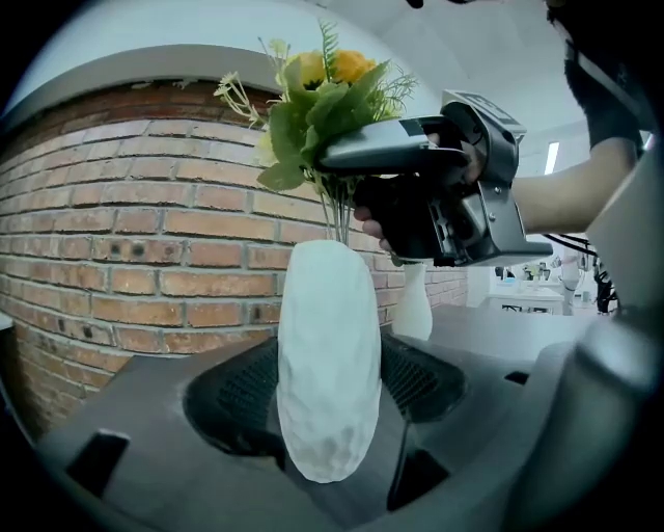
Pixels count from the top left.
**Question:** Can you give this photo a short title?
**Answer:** Arranging flowers with a gripper

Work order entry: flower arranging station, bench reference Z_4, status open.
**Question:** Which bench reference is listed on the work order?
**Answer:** The bench reference listed is Z_4.

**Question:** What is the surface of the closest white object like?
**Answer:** It is covered in shallow, uneven dimples.

**Question:** Depth of point (470, 260) from the viewer (mm)? Digits only.
**Answer:** 99

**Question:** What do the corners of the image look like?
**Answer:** Several corners are dark, as in a wide fisheye view.

